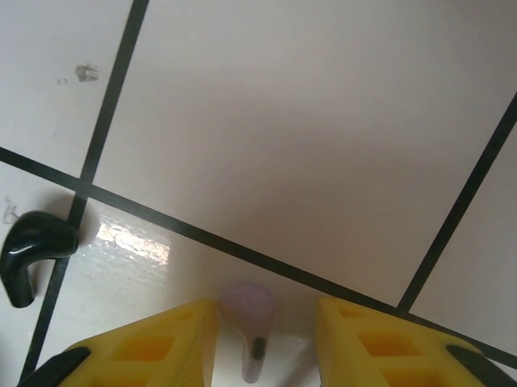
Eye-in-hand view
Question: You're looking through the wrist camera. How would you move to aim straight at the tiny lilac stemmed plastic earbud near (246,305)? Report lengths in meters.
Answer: Left by 0.005 meters and up by 0.001 meters

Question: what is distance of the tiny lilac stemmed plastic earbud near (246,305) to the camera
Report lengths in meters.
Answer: ~0.094 meters

